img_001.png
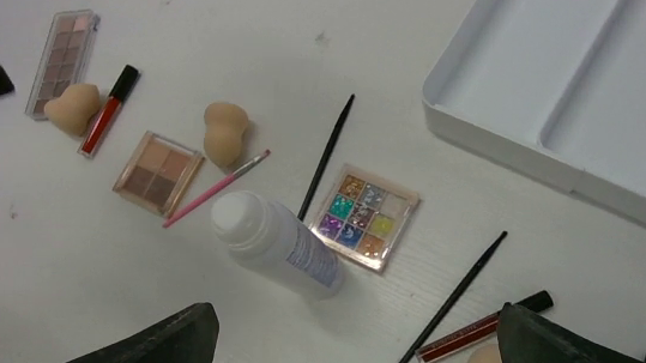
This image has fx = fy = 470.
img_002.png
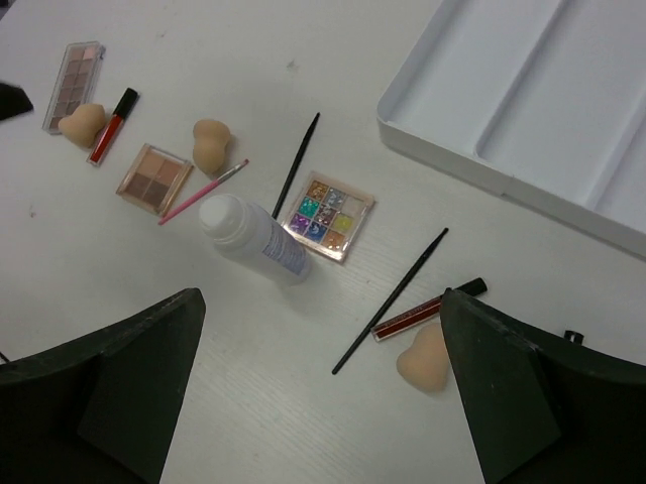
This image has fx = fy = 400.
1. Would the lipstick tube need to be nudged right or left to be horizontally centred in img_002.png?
right
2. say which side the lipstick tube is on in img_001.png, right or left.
left
